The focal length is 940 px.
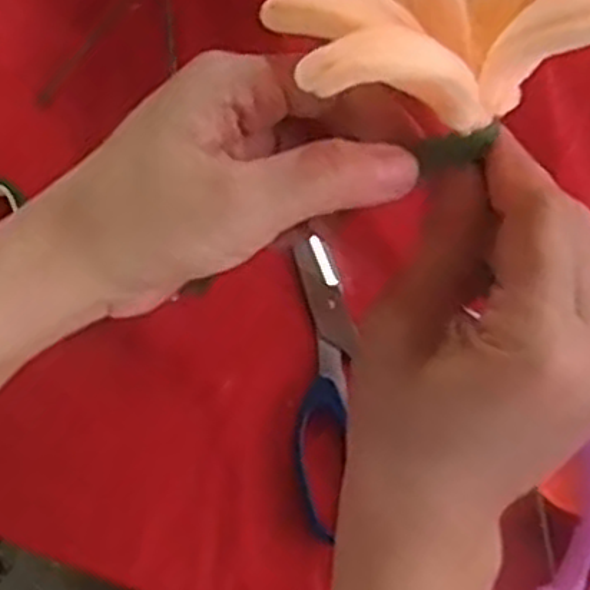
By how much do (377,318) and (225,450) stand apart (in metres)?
0.17

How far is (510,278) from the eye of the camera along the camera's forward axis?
0.869 ft

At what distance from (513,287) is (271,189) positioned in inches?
2.85

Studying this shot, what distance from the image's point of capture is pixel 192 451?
1.429ft

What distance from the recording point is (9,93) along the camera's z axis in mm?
478

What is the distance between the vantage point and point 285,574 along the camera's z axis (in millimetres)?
428

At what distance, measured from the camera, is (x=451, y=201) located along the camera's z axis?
0.30 meters

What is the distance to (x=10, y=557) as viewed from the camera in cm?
92.7

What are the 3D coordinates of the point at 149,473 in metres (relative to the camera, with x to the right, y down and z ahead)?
(-0.067, 0.081, 0.431)

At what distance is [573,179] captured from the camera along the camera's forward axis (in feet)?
1.51

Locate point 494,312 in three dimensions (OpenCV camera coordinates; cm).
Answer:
(5.5, 0.5, 26.6)

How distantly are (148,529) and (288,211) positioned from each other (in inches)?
8.40

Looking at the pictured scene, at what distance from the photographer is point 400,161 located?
0.943 ft

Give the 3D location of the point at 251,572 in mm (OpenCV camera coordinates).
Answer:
(-20, 124, 428)

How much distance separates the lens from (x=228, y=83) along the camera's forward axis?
0.930 ft
